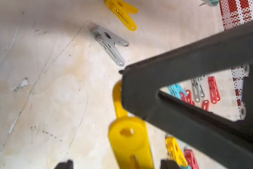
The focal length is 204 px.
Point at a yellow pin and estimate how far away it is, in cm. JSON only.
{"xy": [130, 146], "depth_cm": 8.2}
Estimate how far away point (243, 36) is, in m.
0.067
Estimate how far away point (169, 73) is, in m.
0.076
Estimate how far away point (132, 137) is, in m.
0.081
